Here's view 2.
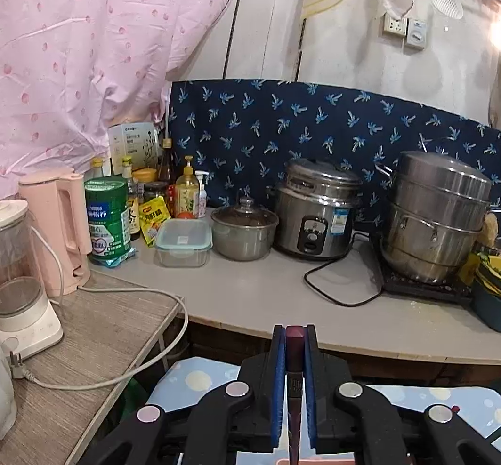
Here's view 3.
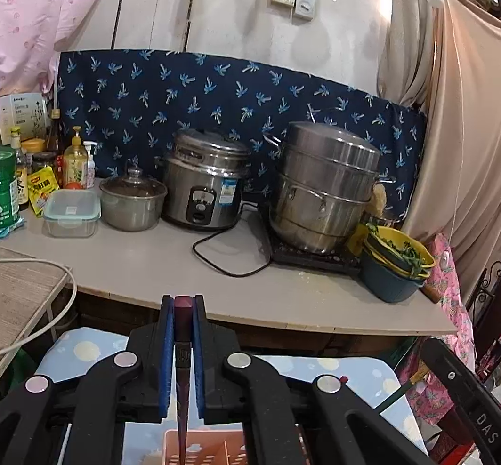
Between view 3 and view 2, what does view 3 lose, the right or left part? left
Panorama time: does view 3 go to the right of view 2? yes
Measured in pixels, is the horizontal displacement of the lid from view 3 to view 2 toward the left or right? right
